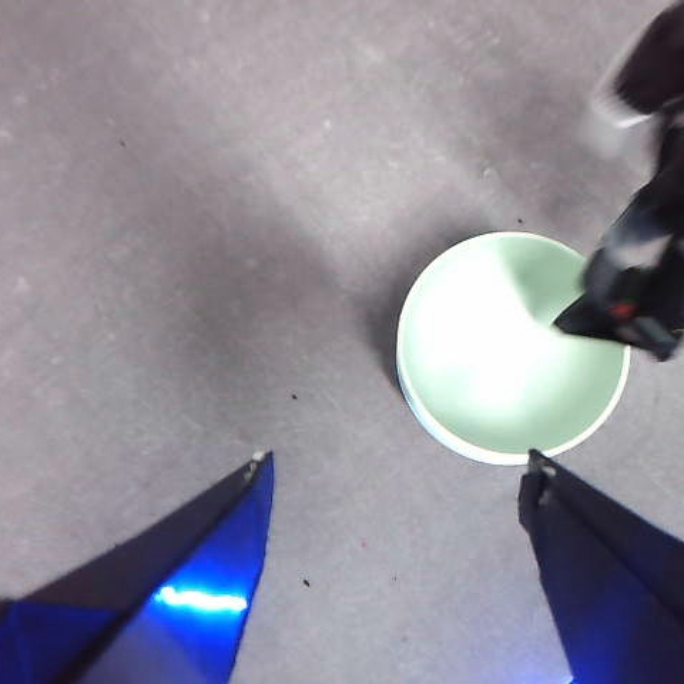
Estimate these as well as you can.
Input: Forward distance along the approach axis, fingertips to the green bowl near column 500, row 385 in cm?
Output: Roughly 30 centimetres.
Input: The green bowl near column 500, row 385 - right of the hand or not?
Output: yep
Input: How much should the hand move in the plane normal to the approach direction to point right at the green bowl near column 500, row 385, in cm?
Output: Right: 7 centimetres, down: 11 centimetres.
